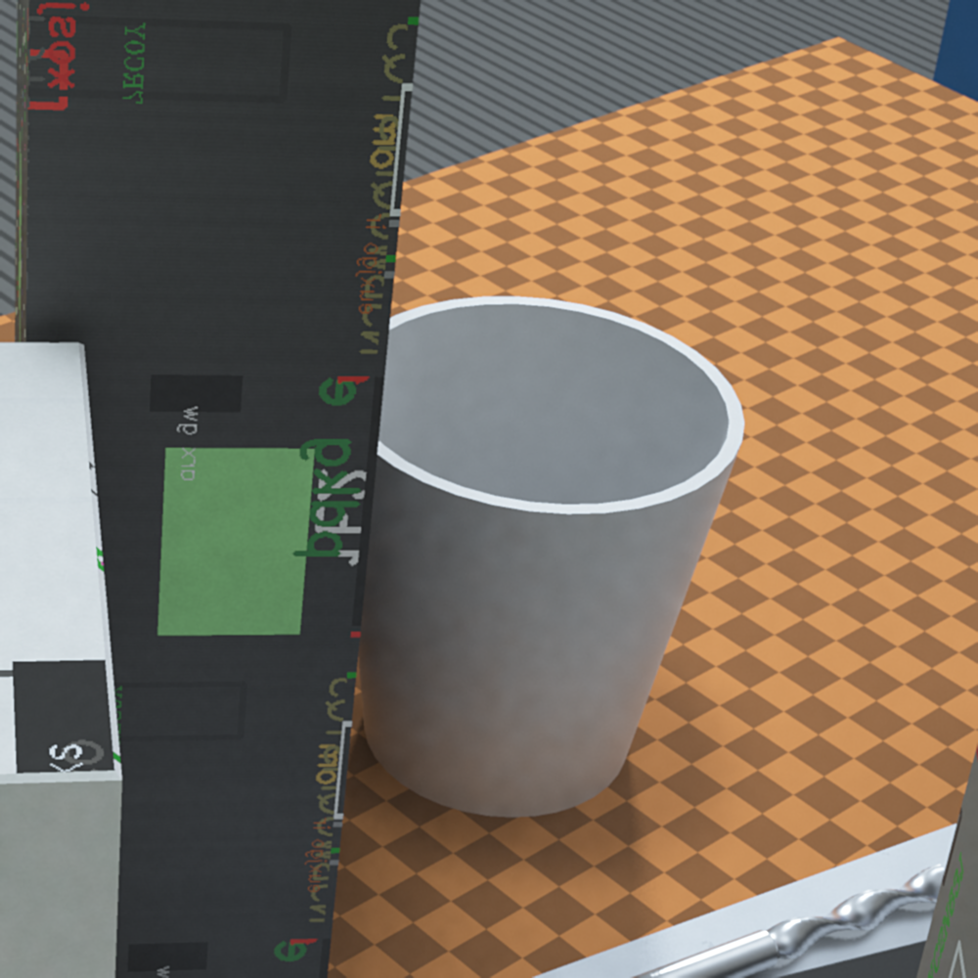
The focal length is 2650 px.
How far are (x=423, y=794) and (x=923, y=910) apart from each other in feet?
0.342

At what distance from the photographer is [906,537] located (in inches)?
25.65

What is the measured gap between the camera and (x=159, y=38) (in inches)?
14.53

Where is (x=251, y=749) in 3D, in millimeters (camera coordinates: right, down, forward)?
(-40, 43, 442)

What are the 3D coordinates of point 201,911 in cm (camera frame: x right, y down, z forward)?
(-5.0, 7.3, 46.0)

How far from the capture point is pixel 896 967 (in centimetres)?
50.7

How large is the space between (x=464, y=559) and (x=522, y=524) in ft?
0.052

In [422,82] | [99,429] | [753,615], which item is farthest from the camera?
[422,82]

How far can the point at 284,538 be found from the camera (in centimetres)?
41.9

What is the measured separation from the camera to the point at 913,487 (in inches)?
26.42

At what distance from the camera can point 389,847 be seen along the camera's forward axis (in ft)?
1.759

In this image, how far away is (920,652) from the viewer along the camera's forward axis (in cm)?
61.1

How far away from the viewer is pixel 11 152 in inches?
109.85

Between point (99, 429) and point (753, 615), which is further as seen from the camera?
point (753, 615)

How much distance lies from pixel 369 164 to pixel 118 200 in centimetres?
3.6

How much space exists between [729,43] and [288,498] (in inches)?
113.44

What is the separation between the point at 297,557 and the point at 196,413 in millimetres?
32

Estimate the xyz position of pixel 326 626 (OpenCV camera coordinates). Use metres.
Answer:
(-0.026, 0.022, 0.430)

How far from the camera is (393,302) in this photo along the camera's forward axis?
0.723 m

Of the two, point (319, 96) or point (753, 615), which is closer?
point (319, 96)

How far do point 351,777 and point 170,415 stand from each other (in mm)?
167

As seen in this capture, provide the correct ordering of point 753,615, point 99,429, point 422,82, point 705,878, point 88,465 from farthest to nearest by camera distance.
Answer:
point 422,82
point 753,615
point 705,878
point 99,429
point 88,465

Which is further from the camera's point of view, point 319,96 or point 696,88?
point 696,88
